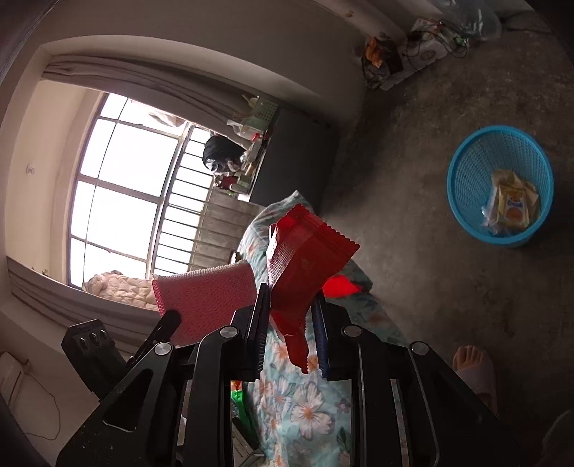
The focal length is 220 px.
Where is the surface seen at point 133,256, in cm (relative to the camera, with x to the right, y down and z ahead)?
(-192.3, 24.2, 214.8)

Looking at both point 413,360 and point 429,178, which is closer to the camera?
point 413,360

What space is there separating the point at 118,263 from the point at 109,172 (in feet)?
3.628

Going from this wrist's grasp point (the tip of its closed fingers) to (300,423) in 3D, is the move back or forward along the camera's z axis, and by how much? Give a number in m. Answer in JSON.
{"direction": "forward", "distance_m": 0.057}

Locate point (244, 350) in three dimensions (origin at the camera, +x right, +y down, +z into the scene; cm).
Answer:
(-1.7, 4.1, 7.0)

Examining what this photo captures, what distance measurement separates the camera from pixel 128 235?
2089mm

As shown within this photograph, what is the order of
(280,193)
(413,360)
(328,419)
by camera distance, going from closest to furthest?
1. (413,360)
2. (328,419)
3. (280,193)

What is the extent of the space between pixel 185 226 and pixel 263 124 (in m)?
1.640

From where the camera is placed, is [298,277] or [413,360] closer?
[413,360]

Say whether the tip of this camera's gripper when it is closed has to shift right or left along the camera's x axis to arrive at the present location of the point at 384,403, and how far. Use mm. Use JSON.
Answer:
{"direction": "right", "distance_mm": 23}

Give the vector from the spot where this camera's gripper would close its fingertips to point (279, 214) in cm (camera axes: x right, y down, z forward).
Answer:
(-4.2, -10.0, 51.9)

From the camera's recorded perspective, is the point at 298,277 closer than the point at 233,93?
Yes

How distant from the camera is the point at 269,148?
1.090 meters

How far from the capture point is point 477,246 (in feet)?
1.468

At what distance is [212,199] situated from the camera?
7.609 ft

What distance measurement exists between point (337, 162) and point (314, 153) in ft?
0.480

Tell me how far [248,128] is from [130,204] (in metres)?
1.882

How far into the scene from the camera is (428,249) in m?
0.602

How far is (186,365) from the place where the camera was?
0.061 meters

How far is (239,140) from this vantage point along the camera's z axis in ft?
4.240

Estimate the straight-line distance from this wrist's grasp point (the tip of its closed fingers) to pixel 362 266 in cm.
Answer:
77.5

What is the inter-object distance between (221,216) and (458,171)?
2353 millimetres

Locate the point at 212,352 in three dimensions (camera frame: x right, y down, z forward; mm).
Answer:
(-27, 39, 62)

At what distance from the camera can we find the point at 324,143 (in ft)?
3.933

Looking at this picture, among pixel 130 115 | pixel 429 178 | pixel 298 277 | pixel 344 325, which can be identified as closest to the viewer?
pixel 344 325

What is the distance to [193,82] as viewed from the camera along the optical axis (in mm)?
1033

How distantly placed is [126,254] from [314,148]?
8.008ft
